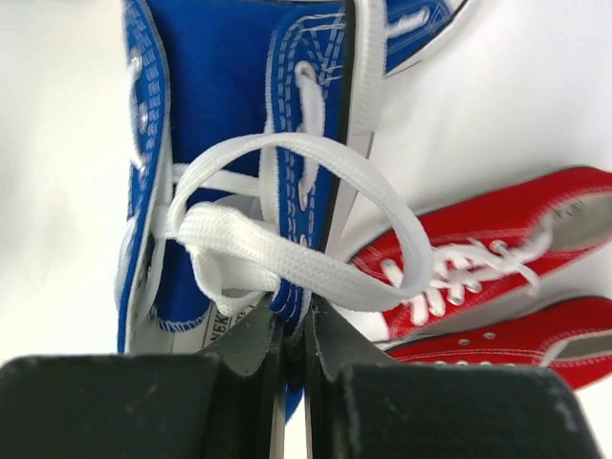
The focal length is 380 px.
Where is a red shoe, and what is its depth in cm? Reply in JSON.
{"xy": [502, 239], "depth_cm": 26.2}
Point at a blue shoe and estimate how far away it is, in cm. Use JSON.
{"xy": [222, 198], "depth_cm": 12.4}
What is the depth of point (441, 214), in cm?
29.3
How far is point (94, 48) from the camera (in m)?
0.374
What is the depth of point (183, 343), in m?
0.140
